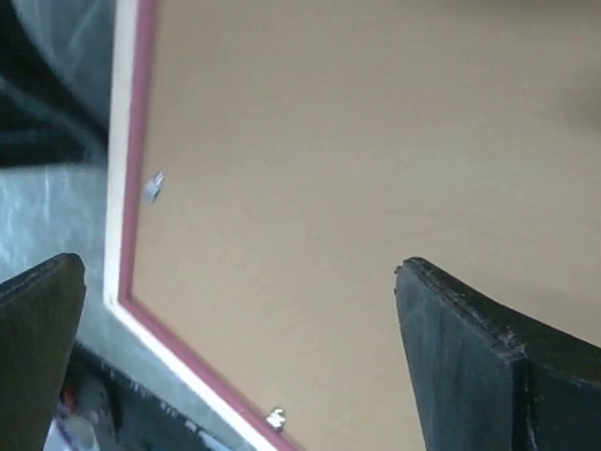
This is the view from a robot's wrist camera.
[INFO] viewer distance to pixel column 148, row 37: 11.1 inches
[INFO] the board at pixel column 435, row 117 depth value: 8.5 inches
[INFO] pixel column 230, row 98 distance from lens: 10.6 inches
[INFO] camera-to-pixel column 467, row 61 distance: 7.9 inches
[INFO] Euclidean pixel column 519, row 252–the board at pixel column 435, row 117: 2.3 inches
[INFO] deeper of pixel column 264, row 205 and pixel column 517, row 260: Pixel column 264, row 205
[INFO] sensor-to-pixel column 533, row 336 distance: 3.7 inches
